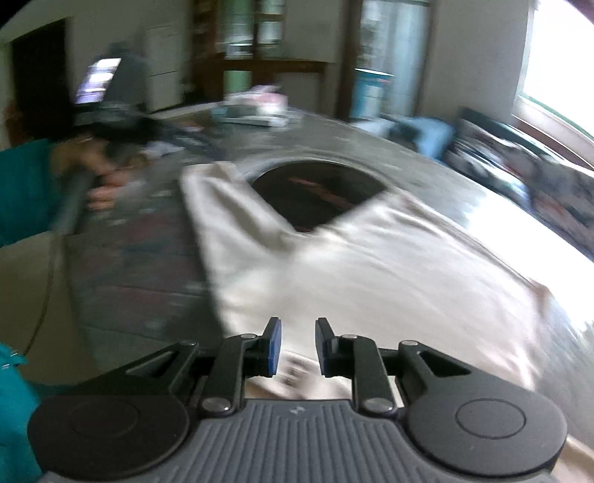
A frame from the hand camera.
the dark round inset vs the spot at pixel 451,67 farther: the spot at pixel 451,67
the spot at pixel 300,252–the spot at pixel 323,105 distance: 2598 millimeters
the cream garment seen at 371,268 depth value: 275 millimeters
